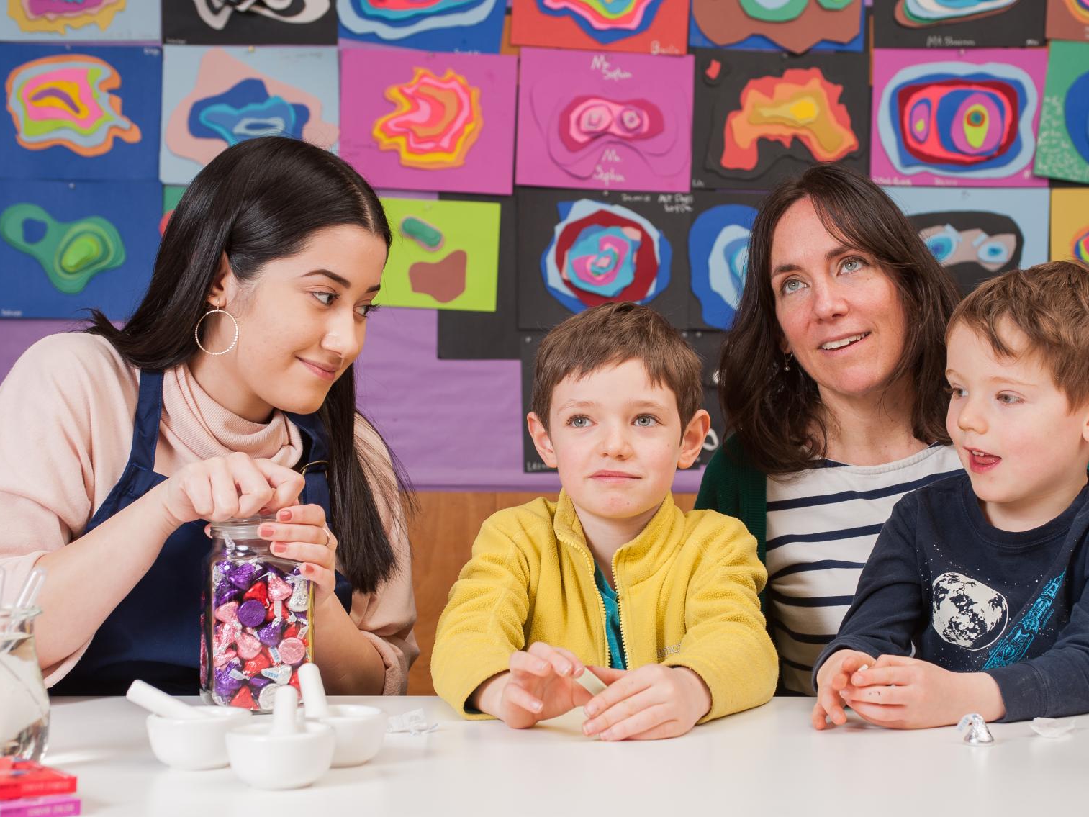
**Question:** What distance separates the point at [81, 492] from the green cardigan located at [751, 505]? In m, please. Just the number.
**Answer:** 0.79

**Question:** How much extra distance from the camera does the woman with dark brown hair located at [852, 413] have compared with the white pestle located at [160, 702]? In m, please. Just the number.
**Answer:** 0.76

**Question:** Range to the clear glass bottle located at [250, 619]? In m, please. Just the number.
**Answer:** 1.51

